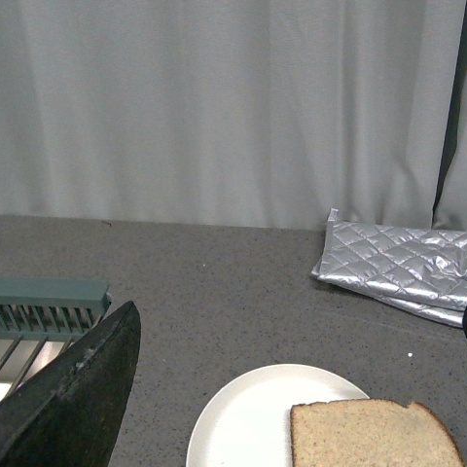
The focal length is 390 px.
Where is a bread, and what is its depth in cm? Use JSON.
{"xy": [374, 436], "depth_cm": 33.4}
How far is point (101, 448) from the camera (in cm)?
8.0
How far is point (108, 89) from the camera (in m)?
0.557
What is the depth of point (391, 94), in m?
0.540
